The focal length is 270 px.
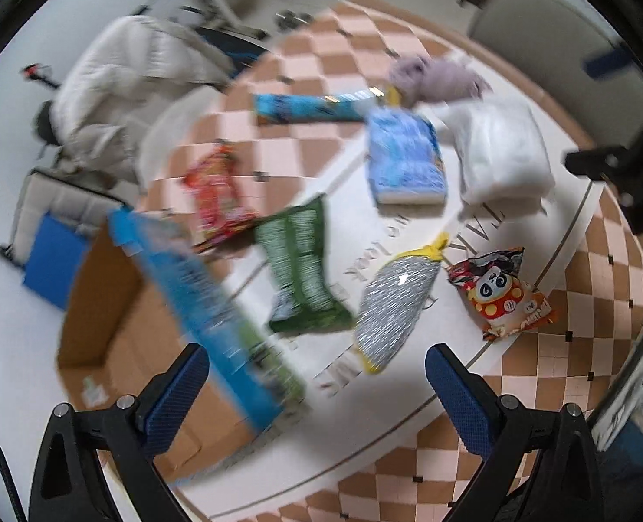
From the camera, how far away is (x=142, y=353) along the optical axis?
0.923 feet

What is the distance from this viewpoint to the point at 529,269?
183 mm

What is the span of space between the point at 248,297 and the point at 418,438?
217 millimetres

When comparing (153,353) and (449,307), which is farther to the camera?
(153,353)

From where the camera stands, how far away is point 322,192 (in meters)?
0.243

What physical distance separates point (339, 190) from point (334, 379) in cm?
17.4

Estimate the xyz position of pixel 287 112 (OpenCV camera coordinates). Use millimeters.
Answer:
(-37, -164, 257)

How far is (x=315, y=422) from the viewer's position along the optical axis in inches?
8.74

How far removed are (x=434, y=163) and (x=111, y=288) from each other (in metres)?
0.390

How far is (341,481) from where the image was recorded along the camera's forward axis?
0.206 m

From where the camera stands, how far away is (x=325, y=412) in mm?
221

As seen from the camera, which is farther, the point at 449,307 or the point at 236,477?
the point at 236,477

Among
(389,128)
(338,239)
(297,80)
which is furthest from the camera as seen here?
(297,80)

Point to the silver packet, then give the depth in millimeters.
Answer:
(395, 307), 209 millimeters

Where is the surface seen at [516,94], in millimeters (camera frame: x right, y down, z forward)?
(220, -189, 190)

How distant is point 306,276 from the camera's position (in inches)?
8.69

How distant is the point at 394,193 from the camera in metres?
0.198

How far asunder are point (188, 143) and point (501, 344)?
430mm
